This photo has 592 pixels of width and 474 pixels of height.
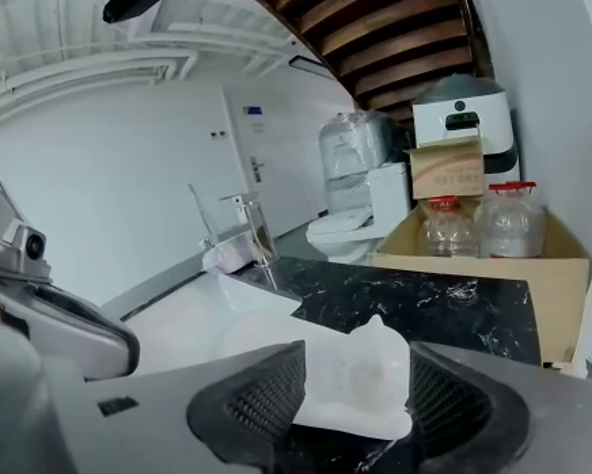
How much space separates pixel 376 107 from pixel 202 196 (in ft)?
7.270

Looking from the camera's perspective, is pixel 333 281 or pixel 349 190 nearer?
pixel 333 281

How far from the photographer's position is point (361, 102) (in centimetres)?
200.0

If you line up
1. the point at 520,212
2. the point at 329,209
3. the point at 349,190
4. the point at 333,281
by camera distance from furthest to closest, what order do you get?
the point at 329,209 → the point at 349,190 → the point at 520,212 → the point at 333,281

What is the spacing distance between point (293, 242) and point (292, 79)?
273.0 centimetres

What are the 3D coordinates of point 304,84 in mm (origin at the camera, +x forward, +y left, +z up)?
(3209, -23, 2686)

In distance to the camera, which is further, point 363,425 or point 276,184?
point 276,184

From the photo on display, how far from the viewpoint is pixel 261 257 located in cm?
49.6

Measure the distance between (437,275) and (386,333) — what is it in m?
0.179

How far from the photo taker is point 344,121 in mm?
1288

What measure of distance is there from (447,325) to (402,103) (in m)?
2.463

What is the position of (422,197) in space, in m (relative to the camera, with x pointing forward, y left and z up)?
(0.786, -0.557, 0.183)

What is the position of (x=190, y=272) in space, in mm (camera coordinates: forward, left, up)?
(672, 350, -113)

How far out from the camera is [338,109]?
3764 mm

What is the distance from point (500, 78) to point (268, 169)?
2830 millimetres

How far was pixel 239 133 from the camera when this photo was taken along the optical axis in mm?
2611

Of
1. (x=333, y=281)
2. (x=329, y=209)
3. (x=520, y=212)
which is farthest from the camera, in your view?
(x=329, y=209)

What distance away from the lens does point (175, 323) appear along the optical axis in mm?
397

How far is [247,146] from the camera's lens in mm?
2696

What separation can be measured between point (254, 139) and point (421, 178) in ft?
8.282

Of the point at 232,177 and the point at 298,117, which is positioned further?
the point at 298,117

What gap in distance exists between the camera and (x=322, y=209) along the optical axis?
3611 mm

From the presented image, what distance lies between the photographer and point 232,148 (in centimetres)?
256.4
